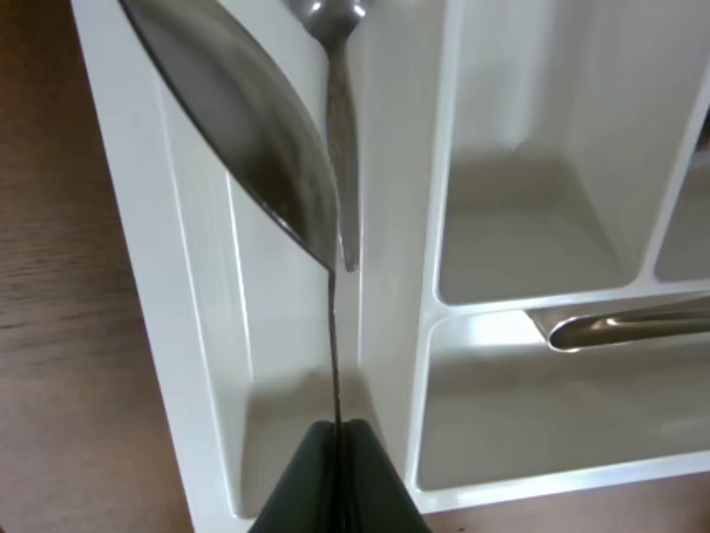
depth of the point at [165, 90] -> 13.7 cm.
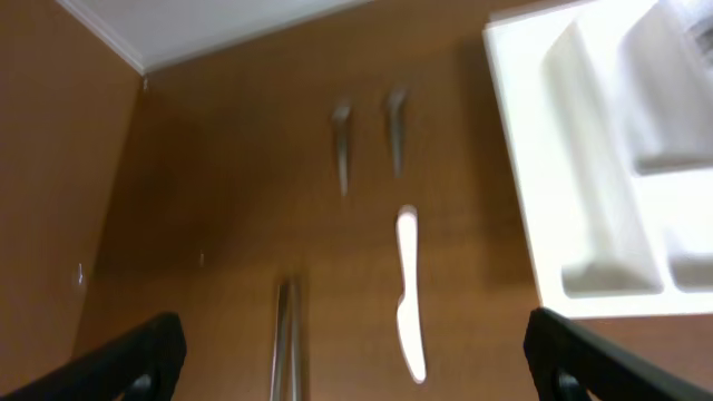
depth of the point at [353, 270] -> 41.1 cm.
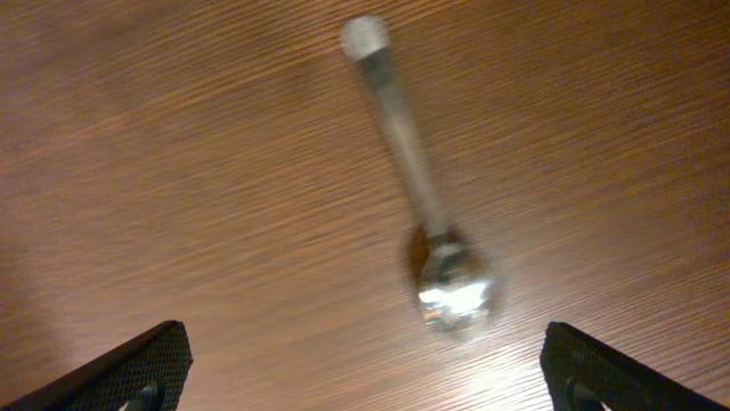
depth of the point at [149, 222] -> 19.6 cm.
